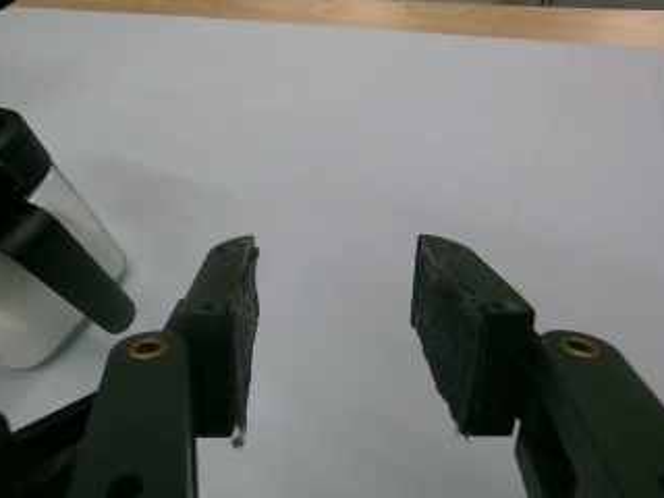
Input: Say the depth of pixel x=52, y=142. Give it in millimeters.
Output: Around 301 millimeters.
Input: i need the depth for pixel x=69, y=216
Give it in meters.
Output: It's roughly 0.177 meters from the lens.
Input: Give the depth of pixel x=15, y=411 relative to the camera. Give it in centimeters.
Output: 17.7 centimeters from the camera.
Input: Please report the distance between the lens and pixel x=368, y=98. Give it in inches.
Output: It's 11.0 inches away.
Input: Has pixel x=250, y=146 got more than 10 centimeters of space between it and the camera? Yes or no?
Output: yes
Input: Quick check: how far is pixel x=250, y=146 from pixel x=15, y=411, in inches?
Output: Around 7.0 inches, point to point.
